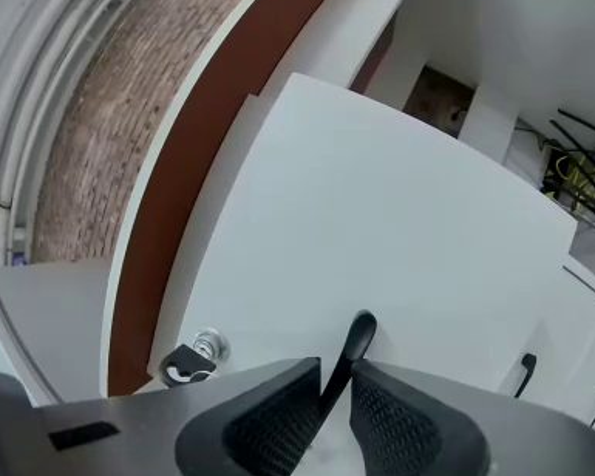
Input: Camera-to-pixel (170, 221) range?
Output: Roughly 19.7 cm.
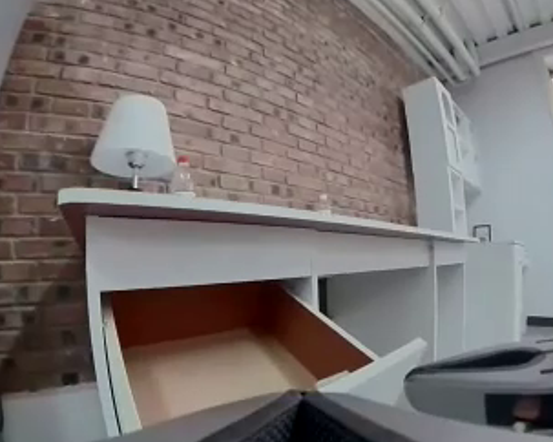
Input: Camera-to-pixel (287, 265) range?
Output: Roughly 40.4 cm.
